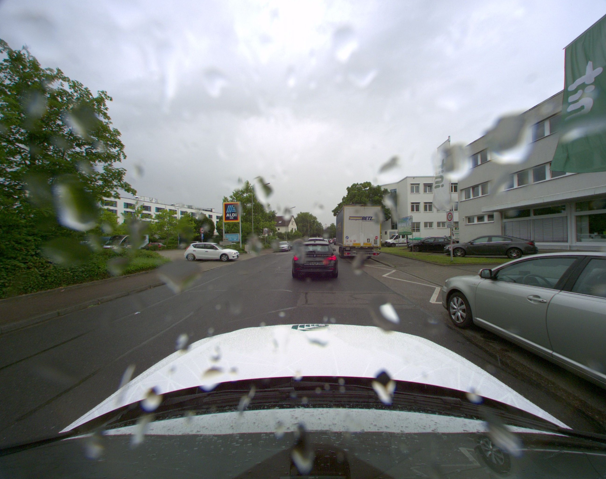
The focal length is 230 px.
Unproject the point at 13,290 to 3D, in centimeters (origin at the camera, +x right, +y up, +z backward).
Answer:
(-821, -144, -660)

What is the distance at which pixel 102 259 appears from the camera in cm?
1116

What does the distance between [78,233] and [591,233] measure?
101 feet

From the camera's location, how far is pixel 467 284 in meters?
3.79

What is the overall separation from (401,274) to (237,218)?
72.3 feet

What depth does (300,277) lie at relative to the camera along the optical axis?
26.5 feet

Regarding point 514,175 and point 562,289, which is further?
point 514,175

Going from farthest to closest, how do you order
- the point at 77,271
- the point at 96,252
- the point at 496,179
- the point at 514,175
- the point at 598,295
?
the point at 496,179 > the point at 514,175 > the point at 96,252 > the point at 77,271 > the point at 598,295

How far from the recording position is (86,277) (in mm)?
8723

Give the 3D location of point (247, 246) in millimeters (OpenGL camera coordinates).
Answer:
(-6505, -835, -26996)

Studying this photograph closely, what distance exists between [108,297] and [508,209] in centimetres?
2934

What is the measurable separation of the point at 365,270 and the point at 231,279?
6148mm

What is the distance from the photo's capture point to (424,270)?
1063 centimetres

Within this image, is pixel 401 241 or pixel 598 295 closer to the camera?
pixel 598 295

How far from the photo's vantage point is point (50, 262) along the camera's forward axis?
7663mm

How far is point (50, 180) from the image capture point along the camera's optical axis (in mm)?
9198

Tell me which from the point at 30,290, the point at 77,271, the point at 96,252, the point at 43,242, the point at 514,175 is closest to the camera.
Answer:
the point at 30,290

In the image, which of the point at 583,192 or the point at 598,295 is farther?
the point at 583,192

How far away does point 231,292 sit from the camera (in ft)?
22.8

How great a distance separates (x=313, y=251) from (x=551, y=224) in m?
22.8

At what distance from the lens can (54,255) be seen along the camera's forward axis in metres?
7.82

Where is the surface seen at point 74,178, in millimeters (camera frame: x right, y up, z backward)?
(-9553, 2519, -9682)

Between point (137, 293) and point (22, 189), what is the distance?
746cm
